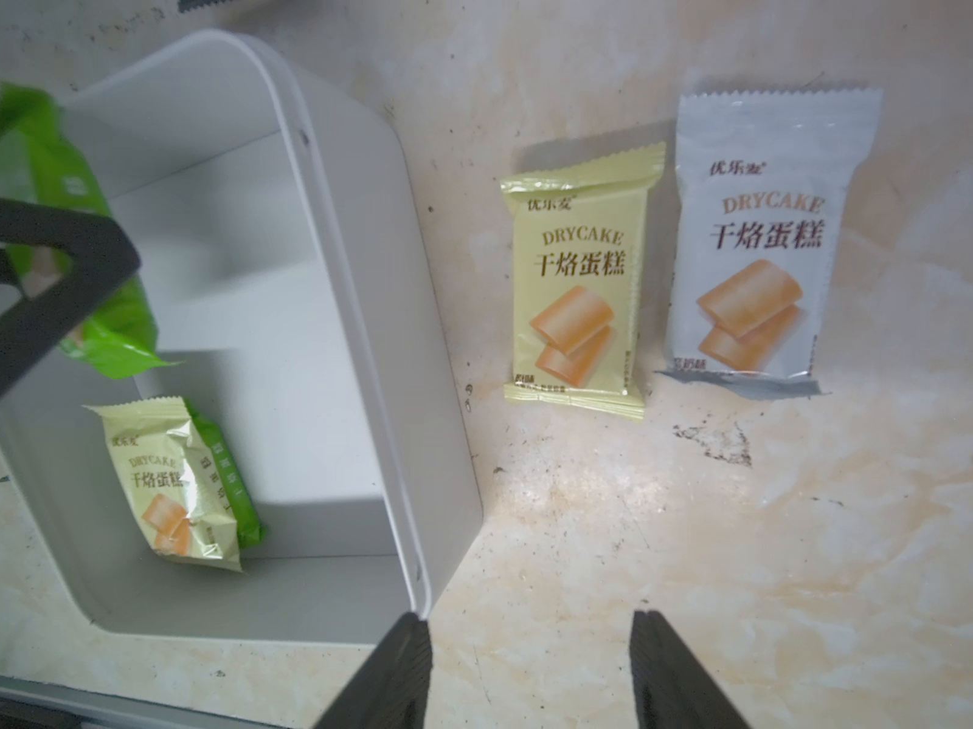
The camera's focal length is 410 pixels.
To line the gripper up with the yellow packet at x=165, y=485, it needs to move 0.17 metres to the left.
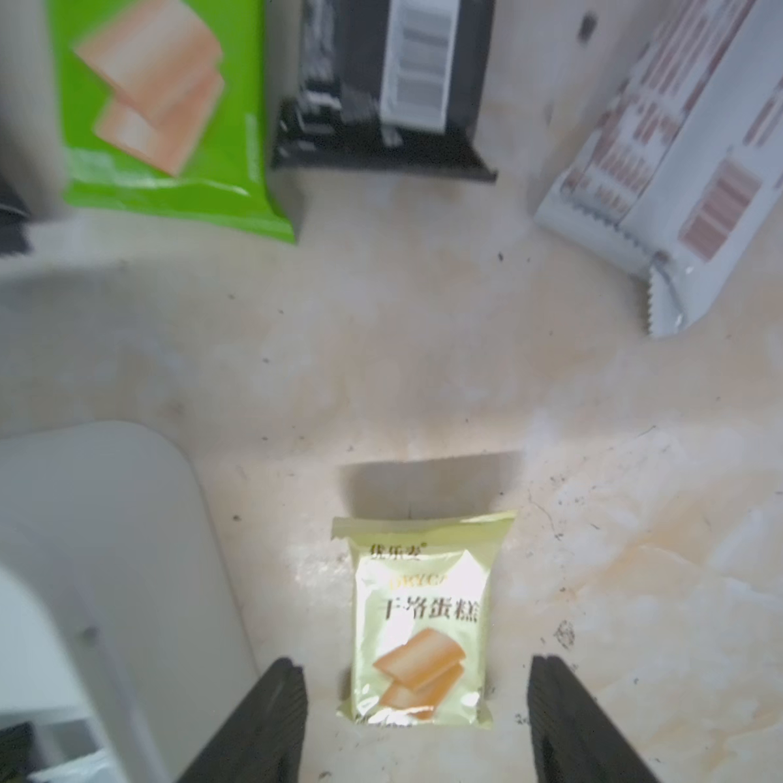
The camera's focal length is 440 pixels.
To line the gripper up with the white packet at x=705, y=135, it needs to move 0.07 metres to the right.
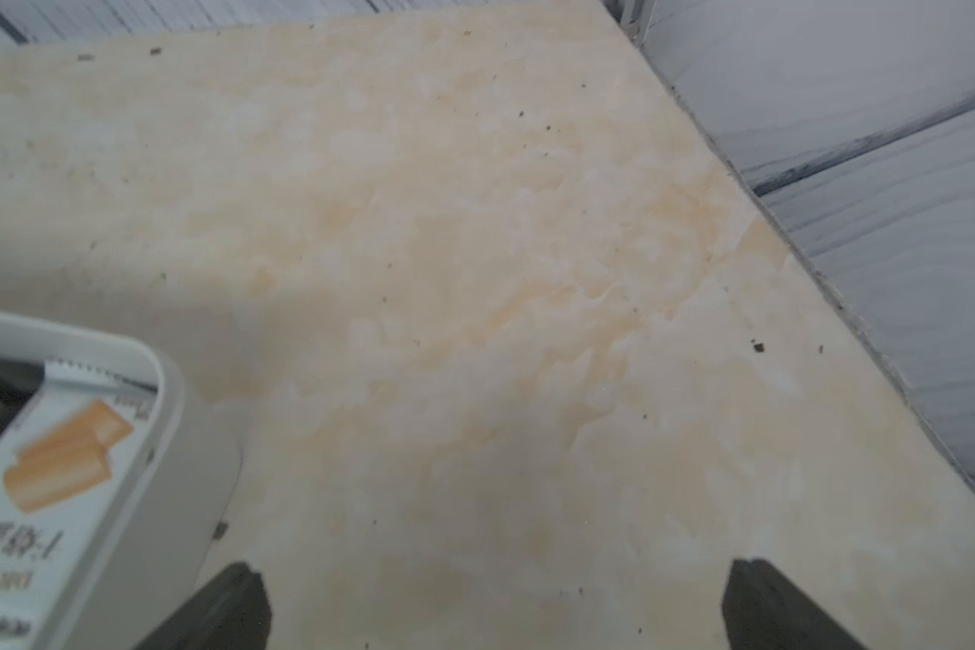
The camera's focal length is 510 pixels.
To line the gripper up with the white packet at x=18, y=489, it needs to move 0.13 metres to the left.
